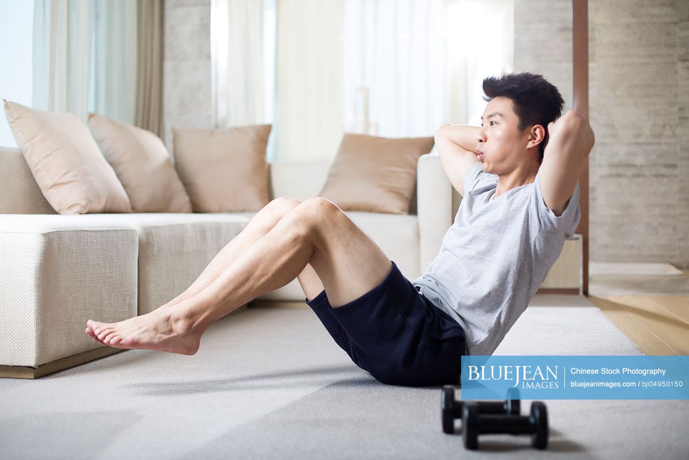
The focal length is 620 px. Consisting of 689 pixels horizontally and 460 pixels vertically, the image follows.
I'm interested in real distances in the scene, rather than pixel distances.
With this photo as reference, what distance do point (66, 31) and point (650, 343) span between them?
3.27 metres

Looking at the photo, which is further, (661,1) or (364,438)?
(661,1)

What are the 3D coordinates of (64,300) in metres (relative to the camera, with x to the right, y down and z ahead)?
(-0.76, 0.19, 1.67)

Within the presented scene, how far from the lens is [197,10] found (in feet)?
14.7

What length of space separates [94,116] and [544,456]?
271 centimetres

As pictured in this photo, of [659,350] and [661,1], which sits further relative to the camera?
[661,1]

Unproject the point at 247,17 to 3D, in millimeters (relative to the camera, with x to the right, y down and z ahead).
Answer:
(-727, -1599, 4664)

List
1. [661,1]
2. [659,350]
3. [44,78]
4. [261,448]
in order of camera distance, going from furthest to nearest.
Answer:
[661,1] > [44,78] > [659,350] > [261,448]

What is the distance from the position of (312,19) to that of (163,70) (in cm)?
118

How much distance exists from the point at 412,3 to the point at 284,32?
3.36 ft

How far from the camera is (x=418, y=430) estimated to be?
3.90 ft

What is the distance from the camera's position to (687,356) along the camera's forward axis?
188 centimetres

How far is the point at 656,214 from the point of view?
5.25 m

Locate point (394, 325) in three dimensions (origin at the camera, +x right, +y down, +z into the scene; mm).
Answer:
(111, 211, 1376)

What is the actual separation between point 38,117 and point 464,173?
72.2 inches

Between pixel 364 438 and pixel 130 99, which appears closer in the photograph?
pixel 364 438

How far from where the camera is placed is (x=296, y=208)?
1.41 meters

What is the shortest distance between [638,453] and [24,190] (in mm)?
2418

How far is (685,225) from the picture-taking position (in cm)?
515

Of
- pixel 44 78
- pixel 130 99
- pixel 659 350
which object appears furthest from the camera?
pixel 130 99

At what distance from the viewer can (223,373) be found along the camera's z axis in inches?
65.8

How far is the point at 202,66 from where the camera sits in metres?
4.48

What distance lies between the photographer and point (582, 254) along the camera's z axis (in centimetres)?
343
